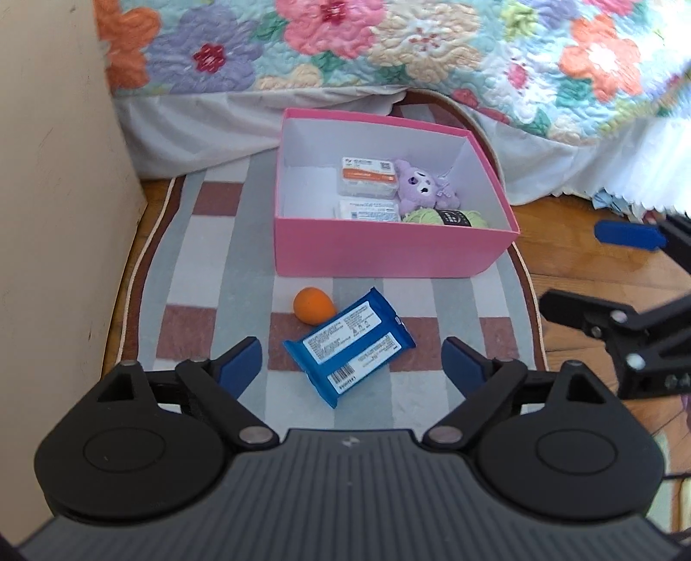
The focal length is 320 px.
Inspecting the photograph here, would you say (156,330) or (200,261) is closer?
(156,330)

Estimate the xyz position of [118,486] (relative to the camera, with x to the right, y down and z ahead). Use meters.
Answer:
(-0.043, 0.041, 0.038)

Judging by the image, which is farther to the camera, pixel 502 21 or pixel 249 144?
pixel 249 144

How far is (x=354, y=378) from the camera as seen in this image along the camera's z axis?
0.315 metres

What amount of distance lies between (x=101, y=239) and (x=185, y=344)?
157mm

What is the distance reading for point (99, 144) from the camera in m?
0.255

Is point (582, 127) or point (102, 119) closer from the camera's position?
point (102, 119)

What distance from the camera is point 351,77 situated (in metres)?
0.436

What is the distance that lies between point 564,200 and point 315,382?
674mm

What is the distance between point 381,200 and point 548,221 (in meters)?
0.366

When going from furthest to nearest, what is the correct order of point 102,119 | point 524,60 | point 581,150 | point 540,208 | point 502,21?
point 540,208 → point 581,150 → point 524,60 → point 502,21 → point 102,119

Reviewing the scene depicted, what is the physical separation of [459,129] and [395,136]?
0.102 metres

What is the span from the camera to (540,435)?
0.054 metres

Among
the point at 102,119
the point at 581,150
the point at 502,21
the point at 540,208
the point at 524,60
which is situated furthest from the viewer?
the point at 540,208

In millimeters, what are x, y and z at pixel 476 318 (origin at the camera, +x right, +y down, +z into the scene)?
(170, 69, 405)

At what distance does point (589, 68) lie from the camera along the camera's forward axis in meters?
0.317

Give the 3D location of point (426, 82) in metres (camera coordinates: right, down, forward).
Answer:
(0.118, -0.282, 0.426)

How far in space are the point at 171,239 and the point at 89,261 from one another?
0.433ft

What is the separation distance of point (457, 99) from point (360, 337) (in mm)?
387

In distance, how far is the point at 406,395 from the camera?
0.336m

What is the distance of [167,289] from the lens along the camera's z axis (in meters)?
0.349

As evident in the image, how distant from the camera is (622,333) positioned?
97 mm

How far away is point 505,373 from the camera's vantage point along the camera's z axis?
8.3 centimetres
